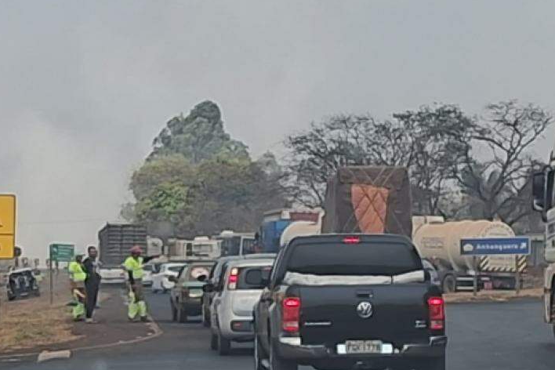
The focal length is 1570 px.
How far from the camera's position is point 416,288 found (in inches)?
714

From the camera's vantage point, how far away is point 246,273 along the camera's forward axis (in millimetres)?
20816

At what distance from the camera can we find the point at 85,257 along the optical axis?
125 feet

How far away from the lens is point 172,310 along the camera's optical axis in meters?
41.5

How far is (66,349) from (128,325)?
7.96 metres

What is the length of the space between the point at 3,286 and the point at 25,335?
40266 mm

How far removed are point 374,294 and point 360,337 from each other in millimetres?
520

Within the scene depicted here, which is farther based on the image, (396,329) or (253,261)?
(253,261)

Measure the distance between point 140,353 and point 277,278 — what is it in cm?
852

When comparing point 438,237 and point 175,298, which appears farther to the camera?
point 438,237

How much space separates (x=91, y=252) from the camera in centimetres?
3733

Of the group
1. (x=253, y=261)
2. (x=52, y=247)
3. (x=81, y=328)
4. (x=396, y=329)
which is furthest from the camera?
(x=52, y=247)

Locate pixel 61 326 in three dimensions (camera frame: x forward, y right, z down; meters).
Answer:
(35.39, -4.85, 3.18)

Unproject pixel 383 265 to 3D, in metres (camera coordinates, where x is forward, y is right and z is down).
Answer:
(18.51, 1.25, 0.95)

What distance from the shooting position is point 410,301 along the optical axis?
17999 mm

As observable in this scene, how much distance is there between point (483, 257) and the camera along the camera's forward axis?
59055mm

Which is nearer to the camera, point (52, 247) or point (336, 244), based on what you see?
point (336, 244)

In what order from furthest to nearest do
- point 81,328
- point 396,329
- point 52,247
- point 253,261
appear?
point 52,247
point 81,328
point 253,261
point 396,329

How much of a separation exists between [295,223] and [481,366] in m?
42.2

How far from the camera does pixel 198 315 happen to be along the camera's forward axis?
39377 mm

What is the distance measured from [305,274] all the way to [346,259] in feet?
1.71

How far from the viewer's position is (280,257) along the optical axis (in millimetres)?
19236

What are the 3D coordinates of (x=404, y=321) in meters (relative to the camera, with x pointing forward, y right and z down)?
(17.95, 1.45, 1.56)
